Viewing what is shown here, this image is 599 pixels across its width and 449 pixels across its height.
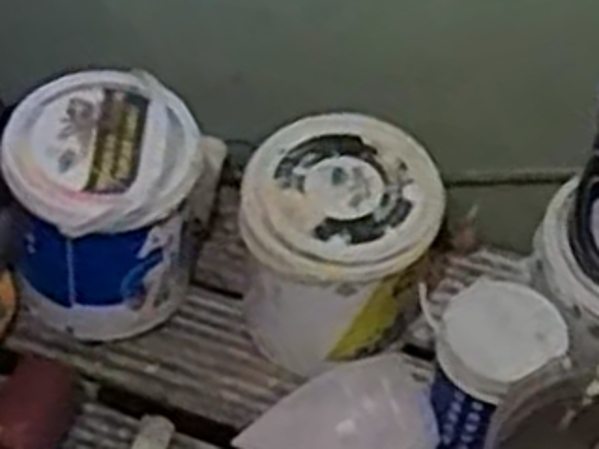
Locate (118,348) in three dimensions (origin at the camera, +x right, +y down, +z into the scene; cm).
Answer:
(-17.6, 12.1, 128.4)

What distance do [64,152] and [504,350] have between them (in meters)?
0.420

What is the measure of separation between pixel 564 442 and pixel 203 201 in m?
0.432

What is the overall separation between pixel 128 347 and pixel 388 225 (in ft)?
1.004

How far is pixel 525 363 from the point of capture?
1.137 meters

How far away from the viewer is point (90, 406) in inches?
47.82

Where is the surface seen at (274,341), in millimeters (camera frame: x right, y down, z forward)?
(-25, 114, 1287)

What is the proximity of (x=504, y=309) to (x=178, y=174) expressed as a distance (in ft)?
0.994

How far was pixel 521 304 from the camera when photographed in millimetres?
1134

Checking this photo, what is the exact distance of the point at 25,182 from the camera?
113.5 centimetres

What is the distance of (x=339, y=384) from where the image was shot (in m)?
1.165

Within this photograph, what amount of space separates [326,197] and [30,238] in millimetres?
272

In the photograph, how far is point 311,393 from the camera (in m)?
1.174

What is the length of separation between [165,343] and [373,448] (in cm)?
26.2

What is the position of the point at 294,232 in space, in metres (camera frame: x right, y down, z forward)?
(-0.004, 0.007, 1.132)

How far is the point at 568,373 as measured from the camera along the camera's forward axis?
3.518 ft

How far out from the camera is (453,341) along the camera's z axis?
114.1 cm

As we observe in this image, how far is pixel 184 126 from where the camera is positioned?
3.750ft
